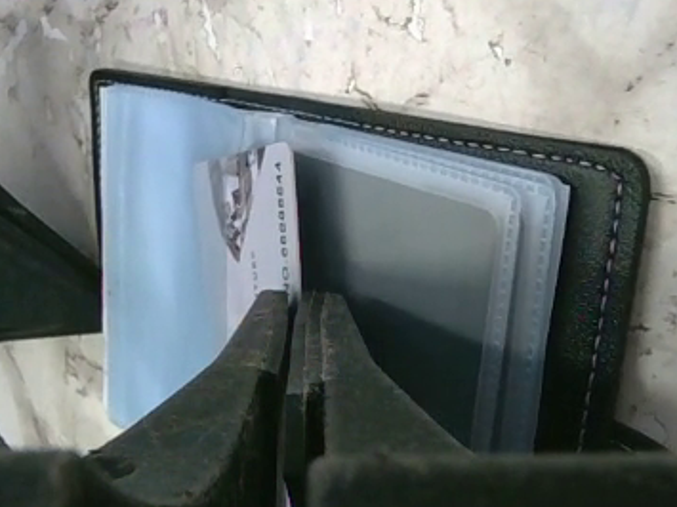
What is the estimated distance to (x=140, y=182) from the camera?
20.3 cm

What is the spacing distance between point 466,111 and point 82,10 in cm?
14.3

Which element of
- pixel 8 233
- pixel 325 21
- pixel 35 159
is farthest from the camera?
pixel 35 159

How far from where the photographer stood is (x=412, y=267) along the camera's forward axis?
0.14m

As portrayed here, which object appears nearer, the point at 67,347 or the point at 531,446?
the point at 531,446

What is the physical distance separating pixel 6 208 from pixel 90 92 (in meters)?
0.04

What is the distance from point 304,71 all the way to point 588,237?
7.4 centimetres

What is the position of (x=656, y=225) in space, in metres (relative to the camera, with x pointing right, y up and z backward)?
(0.045, 0.004, -0.118)

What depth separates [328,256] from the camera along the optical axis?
0.16 m

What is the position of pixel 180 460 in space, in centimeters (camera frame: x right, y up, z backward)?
(-1.4, -1.9, -7.6)

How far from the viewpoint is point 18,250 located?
0.22 meters

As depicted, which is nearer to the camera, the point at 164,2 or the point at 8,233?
the point at 164,2

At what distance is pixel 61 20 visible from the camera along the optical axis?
24.6 centimetres

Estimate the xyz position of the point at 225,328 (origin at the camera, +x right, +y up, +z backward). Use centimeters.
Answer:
(-2.5, -1.7, -18.7)

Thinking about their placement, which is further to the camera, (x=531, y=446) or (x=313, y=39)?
(x=313, y=39)

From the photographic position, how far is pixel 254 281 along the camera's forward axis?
173 millimetres

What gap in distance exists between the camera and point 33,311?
0.23 metres

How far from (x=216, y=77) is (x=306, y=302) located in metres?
0.07

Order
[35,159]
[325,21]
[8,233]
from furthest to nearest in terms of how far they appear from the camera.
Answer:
[35,159]
[8,233]
[325,21]

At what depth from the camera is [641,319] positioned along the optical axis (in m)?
0.12

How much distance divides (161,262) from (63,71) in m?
0.08

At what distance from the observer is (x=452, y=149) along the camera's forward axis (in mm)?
138

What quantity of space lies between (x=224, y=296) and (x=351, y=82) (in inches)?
2.26
